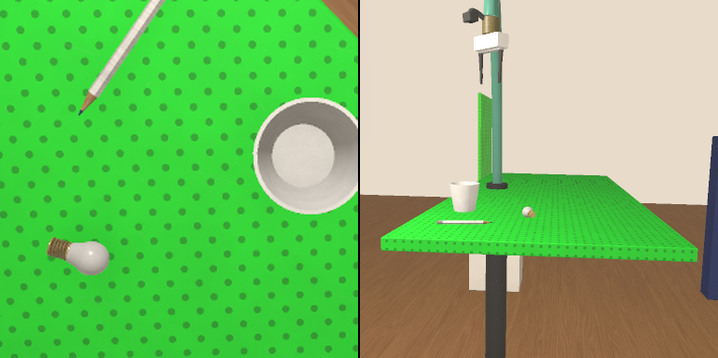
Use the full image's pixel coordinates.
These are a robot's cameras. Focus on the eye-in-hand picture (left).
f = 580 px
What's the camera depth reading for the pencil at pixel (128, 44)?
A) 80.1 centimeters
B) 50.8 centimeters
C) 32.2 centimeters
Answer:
B) 50.8 centimeters
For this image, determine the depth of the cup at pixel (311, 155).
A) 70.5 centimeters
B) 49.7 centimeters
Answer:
B) 49.7 centimeters
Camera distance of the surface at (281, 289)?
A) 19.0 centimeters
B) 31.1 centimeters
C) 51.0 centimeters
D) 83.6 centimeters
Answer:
C) 51.0 centimeters
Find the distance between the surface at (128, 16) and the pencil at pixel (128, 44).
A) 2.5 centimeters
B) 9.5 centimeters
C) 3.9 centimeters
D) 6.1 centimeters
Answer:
A) 2.5 centimeters
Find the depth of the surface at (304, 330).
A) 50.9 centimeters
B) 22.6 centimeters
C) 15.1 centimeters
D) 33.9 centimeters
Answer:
A) 50.9 centimeters
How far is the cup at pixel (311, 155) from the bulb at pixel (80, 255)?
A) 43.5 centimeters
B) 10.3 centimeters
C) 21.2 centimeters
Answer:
C) 21.2 centimeters
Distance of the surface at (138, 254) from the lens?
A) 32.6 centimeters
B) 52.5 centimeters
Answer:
B) 52.5 centimeters
